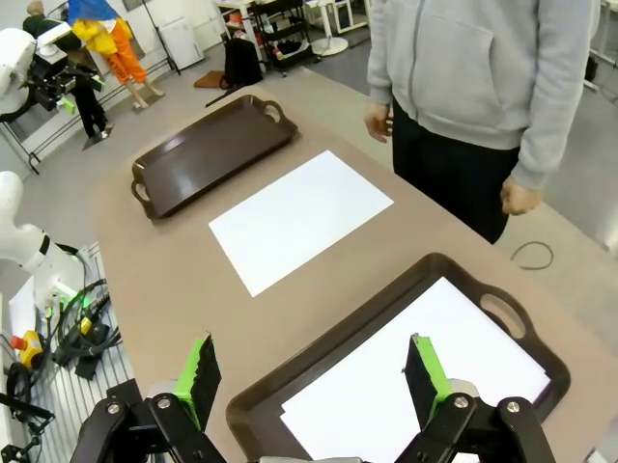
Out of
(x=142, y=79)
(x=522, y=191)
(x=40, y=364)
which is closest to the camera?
(x=522, y=191)

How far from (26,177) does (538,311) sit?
487.9cm

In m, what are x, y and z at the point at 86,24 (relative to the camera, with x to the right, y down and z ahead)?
(-2.058, -1.995, 2.252)

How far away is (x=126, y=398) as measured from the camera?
61.8cm

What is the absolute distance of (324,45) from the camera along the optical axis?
10.006 ft

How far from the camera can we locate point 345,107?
2351mm

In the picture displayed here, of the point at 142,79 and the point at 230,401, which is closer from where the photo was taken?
the point at 230,401

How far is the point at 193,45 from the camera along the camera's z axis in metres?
3.507

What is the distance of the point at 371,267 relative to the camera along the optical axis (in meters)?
0.538

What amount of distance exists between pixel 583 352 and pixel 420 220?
346mm

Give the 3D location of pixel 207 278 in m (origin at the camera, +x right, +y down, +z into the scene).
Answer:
(-0.184, 0.064, 0.595)

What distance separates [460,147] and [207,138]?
62.2cm

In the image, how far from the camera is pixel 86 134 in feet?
10.946

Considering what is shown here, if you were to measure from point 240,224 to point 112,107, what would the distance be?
13.369 feet

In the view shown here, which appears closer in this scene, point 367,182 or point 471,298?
point 471,298

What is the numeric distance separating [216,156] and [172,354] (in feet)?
1.573

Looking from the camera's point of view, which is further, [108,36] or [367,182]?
[108,36]

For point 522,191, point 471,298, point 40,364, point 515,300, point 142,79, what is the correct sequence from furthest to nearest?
point 142,79
point 40,364
point 522,191
point 471,298
point 515,300

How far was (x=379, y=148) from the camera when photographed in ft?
6.630

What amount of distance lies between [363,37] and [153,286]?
3490 millimetres

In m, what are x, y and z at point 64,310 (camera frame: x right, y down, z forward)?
(-0.675, 0.186, 0.772)

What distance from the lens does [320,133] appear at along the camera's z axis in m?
0.770

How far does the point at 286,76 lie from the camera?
2872 mm
